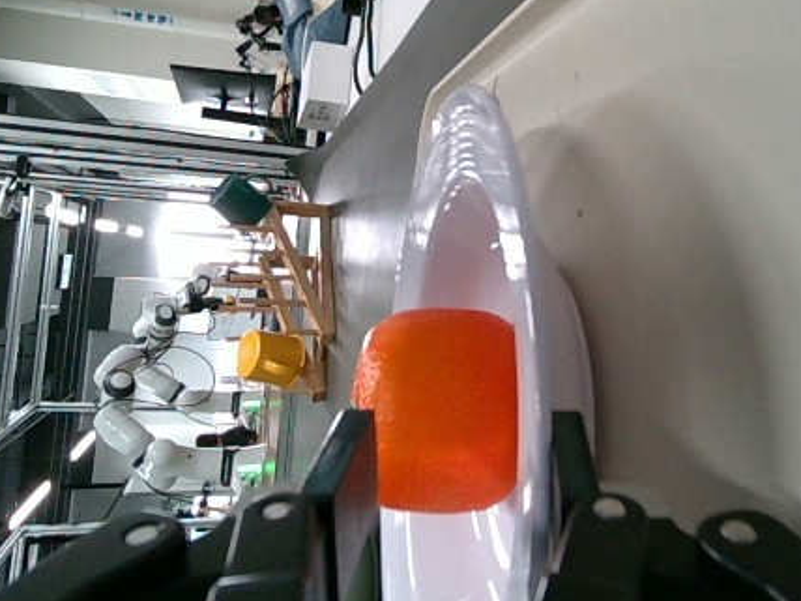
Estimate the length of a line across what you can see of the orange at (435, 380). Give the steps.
Real size ≈ 5.9 cm
Edges: (435, 307), (435, 513)
Apparent size = 513 − 307 = 206 px
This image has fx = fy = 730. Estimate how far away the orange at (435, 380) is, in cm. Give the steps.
Depth = focal length × real size ÷ apparent size = 730 × 5.9 ÷ 206 = 20.9 cm
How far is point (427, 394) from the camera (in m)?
0.204
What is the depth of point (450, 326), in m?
0.217
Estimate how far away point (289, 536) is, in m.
0.110
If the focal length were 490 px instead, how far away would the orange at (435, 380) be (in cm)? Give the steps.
Depth = focal length × real size ÷ apparent size = 490 × 5.9 ÷ 206 = 14.0 cm
